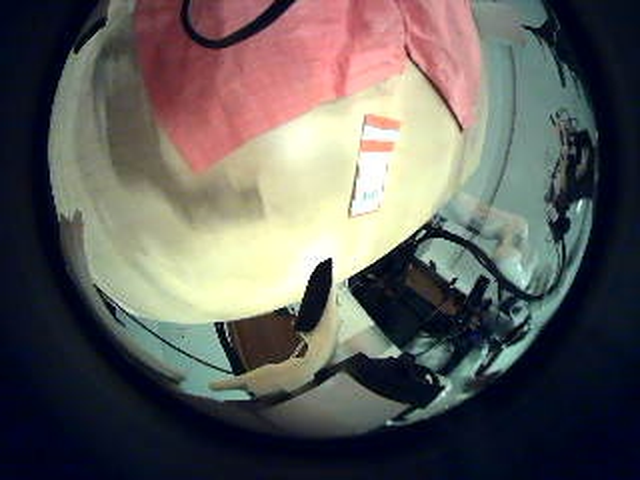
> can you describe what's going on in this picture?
it's a round fisheye view with black around the edges, showing a pale surface with some pinkish-red cloth and a small tag with orange bands on it. below and to the right there's a clutter of dark equipment and cables.
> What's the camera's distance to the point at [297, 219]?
4.2 inches from the camera.
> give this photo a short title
fisheye view of a cluttered workspace
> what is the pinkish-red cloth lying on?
a pale, cream-coloured surface
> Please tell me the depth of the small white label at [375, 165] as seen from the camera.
About 5.0 inches.
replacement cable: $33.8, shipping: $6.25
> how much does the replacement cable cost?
$33.8
